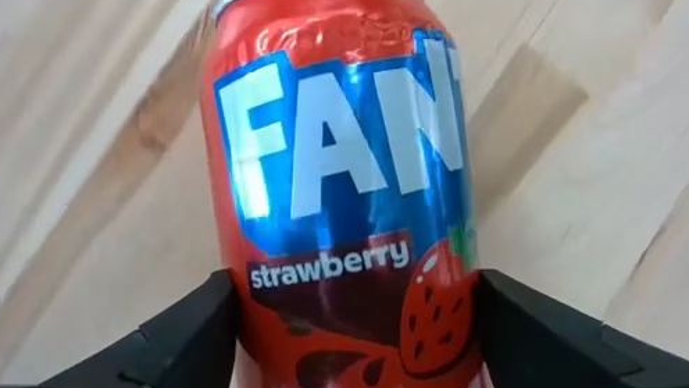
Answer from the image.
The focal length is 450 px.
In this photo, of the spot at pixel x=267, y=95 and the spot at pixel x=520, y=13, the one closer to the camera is the spot at pixel x=267, y=95.
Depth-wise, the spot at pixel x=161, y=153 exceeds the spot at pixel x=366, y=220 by 0.06 m.
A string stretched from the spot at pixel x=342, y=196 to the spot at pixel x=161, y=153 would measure 0.08 m.
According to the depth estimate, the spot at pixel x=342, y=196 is 0.09 m from the camera.
